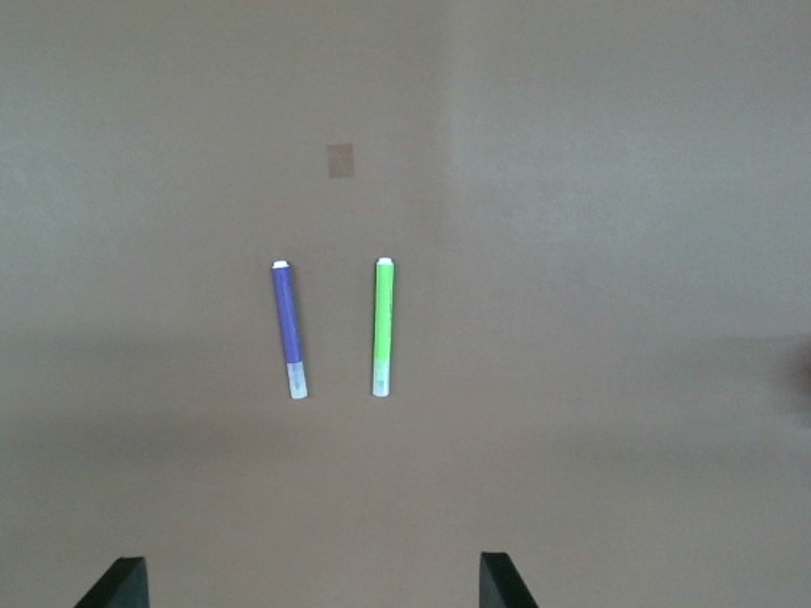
Q1. A hand reaching in from which edge of the photo is less likely to knock the purple-blue pen at x=281, y=271, left or right?
A1. Right.

Q2. If I pad the canvas so the purple-blue pen at x=281, y=271 ends up centred, which side needs the extra padding, left or right?
A2. Left.

